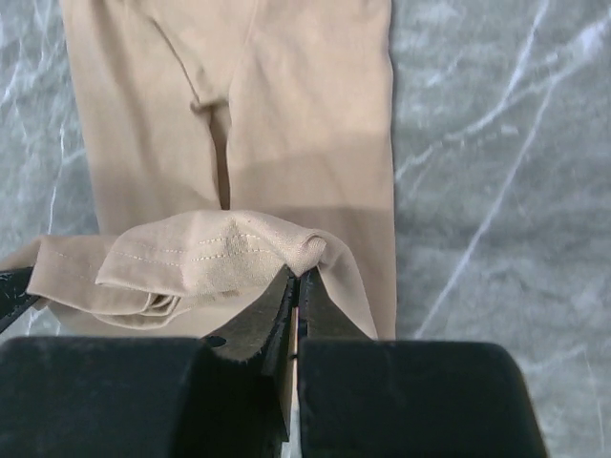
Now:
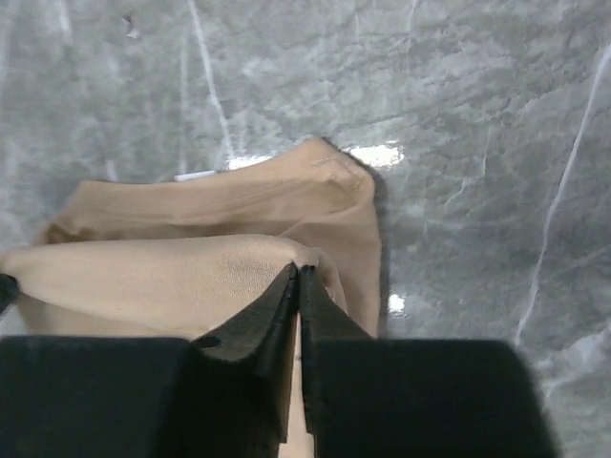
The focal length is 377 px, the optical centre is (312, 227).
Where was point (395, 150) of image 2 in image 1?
out of view
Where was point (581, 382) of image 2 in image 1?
[580, 72]
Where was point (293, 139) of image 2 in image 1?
out of view
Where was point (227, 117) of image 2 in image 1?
out of view
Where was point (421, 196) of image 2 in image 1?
out of view
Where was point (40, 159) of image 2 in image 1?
out of view
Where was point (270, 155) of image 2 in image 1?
out of view
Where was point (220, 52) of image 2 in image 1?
out of view
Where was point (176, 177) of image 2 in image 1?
out of view
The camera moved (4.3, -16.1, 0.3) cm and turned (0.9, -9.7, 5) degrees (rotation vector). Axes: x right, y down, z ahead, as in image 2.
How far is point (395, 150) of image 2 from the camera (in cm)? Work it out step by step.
Same point in image 1: out of view, so can't triangulate
Depth ~ 17.9 cm
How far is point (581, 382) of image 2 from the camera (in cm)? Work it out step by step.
Same point in image 1: (580, 72)
Lens distortion: small
With the camera's turn undone = (580, 72) rotated by (-0.9, 9.7, -5) degrees = (670, 27)
Shift in y = 27 - 382 = -355 px
Pixels from centre = 27 - 227 = -200 px
Depth = (focal length * move down - pixels from centre * move ahead) / shift = (377 * (-16.1) - (-200) * 0.3) / (-355) = (-6069.7 - (-60)) / (-355) = -6009.7 / (-355) = 16.9 cm
